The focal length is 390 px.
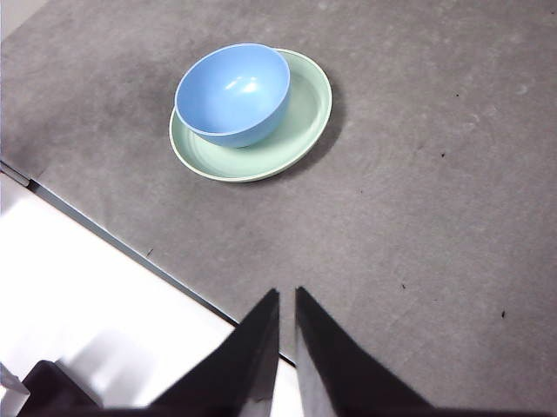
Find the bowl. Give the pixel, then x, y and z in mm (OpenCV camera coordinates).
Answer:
[233,91], at (-66, -147, 498)

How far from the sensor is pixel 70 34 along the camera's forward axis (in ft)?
2.193

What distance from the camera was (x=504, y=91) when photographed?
0.431 metres

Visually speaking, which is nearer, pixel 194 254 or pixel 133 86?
pixel 194 254

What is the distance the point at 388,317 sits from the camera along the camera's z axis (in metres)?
0.349

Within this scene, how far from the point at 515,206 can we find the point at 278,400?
279 millimetres

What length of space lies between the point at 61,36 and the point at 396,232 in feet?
2.131

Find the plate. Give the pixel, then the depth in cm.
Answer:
(299,113), 46.7 cm

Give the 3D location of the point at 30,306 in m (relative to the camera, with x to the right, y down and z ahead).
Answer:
(-0.282, 0.110, 0.435)

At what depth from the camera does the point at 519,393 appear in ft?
0.992

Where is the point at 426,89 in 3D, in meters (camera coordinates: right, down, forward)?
(0.163, -0.136, 0.454)

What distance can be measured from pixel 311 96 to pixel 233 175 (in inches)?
5.27

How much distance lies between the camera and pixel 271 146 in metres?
0.454

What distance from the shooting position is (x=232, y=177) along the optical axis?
446 millimetres

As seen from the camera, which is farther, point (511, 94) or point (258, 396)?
point (511, 94)

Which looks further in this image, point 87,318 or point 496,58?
point 496,58

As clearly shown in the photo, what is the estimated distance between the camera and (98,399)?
37.0cm

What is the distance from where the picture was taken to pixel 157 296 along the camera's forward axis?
408 mm

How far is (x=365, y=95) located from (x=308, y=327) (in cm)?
41.7
